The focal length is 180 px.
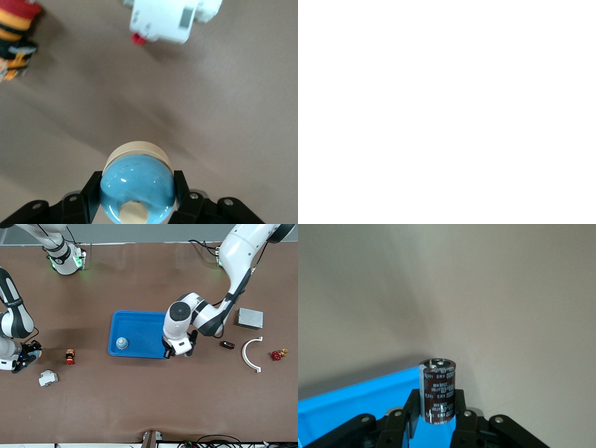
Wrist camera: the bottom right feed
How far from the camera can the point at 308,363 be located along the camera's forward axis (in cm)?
25.0

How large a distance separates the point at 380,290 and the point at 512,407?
0.270 metres

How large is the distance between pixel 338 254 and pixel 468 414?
0.824ft

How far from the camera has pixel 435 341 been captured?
0.263 meters

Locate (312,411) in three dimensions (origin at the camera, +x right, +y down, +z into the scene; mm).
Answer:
(-196, 105, 258)

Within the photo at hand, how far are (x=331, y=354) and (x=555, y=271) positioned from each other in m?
0.345

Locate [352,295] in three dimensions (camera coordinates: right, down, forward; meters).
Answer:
(-0.130, -0.057, 0.243)

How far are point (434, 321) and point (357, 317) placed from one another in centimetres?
10.7

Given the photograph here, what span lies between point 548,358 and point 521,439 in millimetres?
229

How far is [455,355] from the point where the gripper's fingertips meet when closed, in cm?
11.3

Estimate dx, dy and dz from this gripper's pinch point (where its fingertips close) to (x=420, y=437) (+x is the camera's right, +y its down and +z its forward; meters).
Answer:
(-0.033, 0.092, 0.115)

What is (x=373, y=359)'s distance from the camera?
0.258m

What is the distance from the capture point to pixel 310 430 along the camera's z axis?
261 mm

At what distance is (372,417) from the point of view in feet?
0.371

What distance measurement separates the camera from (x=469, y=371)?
10.83 inches

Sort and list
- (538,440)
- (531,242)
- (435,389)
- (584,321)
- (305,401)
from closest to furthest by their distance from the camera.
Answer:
(538,440) → (435,389) → (305,401) → (531,242) → (584,321)

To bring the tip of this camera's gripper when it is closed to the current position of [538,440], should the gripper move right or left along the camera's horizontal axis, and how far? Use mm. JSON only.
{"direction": "right", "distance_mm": 57}

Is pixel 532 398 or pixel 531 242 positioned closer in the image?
pixel 531 242

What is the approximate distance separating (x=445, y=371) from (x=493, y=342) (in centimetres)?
15.1

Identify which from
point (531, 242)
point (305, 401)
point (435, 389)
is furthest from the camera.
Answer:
point (531, 242)

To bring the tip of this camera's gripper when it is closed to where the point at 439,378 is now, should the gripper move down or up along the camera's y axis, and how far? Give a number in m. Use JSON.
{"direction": "up", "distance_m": 0.031}

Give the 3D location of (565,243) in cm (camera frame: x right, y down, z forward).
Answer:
(16.9, -13.6, 25.9)

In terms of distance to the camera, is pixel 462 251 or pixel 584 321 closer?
pixel 462 251

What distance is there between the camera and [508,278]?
259 mm

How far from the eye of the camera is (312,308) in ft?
0.787

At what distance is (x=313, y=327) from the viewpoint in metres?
0.244

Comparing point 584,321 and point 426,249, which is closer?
point 426,249
